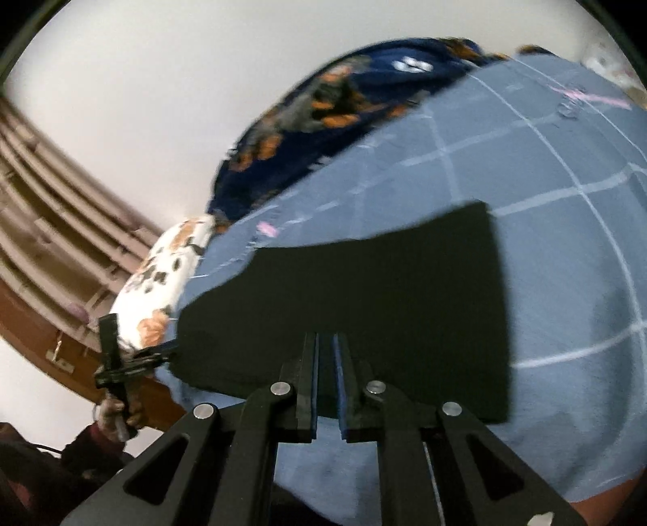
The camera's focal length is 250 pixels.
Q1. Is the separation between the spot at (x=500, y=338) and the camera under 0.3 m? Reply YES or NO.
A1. YES

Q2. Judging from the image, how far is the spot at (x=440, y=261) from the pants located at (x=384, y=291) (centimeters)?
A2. Around 5.2 cm.

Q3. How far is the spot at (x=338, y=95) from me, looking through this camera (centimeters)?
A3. I'd estimate 36.8 cm.

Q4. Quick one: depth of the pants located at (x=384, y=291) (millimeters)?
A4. Estimated at 201 mm.

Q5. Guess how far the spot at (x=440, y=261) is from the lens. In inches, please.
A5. The depth is 7.0 in.

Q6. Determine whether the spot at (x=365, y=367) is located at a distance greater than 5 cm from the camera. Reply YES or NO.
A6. YES

